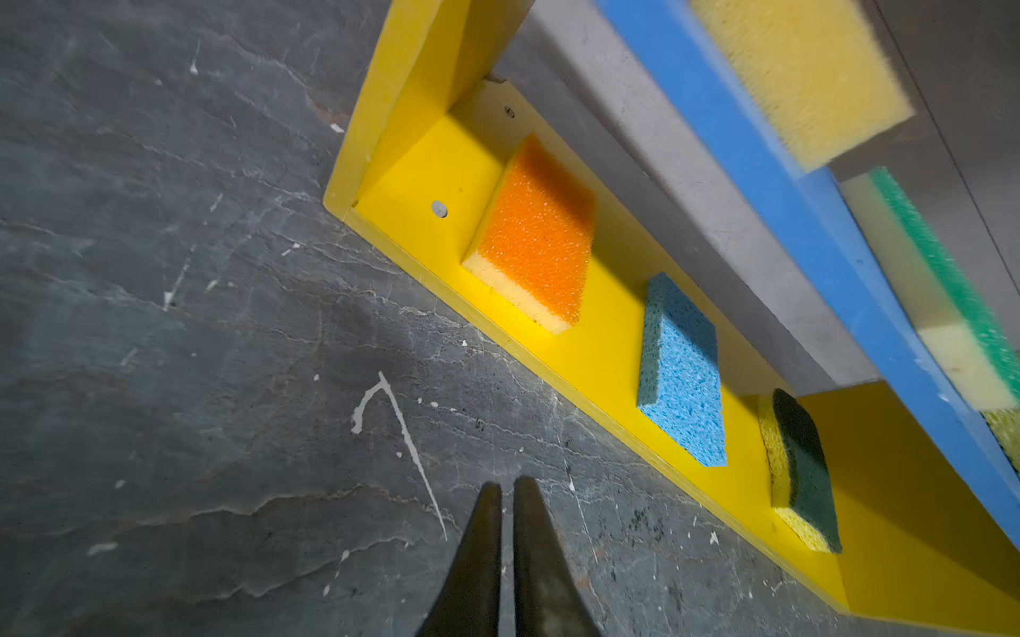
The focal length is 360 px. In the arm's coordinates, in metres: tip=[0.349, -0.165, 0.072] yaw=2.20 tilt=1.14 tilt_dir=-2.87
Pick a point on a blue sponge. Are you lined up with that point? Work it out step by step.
Blue sponge: pixel (678, 388)
Where the gripper would land if lowered straight down: (402, 519)
Offset right in the image ~ 0.170 m
Offset up in the image ~ 0.074 m
Image right, in the arm's axes = (cos(yaw), sin(yaw)) = (cos(2.20), sin(2.20)) = (-0.589, 0.808)
Image up, in the arm's axes = (-sin(yaw), cos(yaw)) = (-0.808, -0.589)
Move = offset right * image right + offset up * image up = 0.170 * (-0.589, 0.808) + 0.074 * (-0.808, -0.589) = (-0.160, 0.094) m
Target = tip + move = (0.349, -0.165) + (-0.160, 0.094) = (0.189, -0.071) m
Length of the move = sqrt((-0.160)**2 + 0.094**2) = 0.186 m
Lined up (within 0.02 m)? 0.186 >= 0.02, so no
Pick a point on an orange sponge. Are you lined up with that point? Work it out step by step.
Orange sponge: pixel (529, 250)
Where the gripper would land if lowered straight down: (402, 519)
Offset right in the image ~ 0.039 m
Offset up in the image ~ 0.119 m
Image right, in the arm's axes = (cos(yaw), sin(yaw)) = (cos(2.20), sin(2.20)) = (-0.589, 0.808)
Image up, in the arm's axes = (-sin(yaw), cos(yaw)) = (-0.808, -0.589)
Move = offset right * image right + offset up * image up = 0.039 * (-0.589, 0.808) + 0.119 * (-0.808, -0.589) = (-0.119, -0.039) m
Target = tip + move = (0.349, -0.165) + (-0.119, -0.039) = (0.230, -0.204) m
Length of the move = sqrt((-0.119)**2 + (-0.039)**2) = 0.125 m
Lined up (within 0.02 m)? 0.125 >= 0.02, so no
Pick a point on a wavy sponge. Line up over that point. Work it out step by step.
Wavy sponge: pixel (802, 487)
Where the gripper would land if lowered straight down: (402, 519)
Offset right in the image ~ 0.321 m
Offset up in the image ~ 0.023 m
Image right, in the arm's axes = (cos(yaw), sin(yaw)) = (cos(2.20), sin(2.20)) = (-0.589, 0.808)
Image up, in the arm's axes = (-sin(yaw), cos(yaw)) = (-0.808, -0.589)
Move = offset right * image right + offset up * image up = 0.321 * (-0.589, 0.808) + 0.023 * (-0.808, -0.589) = (-0.208, 0.246) m
Target = tip + move = (0.349, -0.165) + (-0.208, 0.246) = (0.141, 0.081) m
Length of the move = sqrt((-0.208)**2 + 0.246**2) = 0.322 m
Lined up before the move (within 0.02 m)? 0.322 >= 0.02, so no
